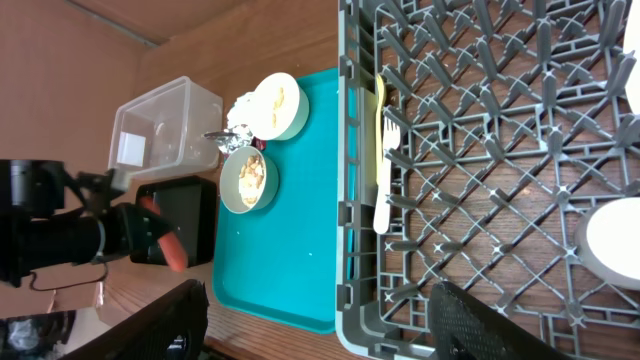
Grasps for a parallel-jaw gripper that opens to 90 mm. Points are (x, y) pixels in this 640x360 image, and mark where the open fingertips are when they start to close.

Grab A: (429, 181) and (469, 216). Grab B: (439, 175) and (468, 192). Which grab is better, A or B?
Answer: A

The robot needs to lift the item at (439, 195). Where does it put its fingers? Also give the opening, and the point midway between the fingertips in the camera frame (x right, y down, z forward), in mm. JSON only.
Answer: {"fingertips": [[442, 224], [449, 174]], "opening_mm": 56, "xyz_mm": [141, 23, 354]}

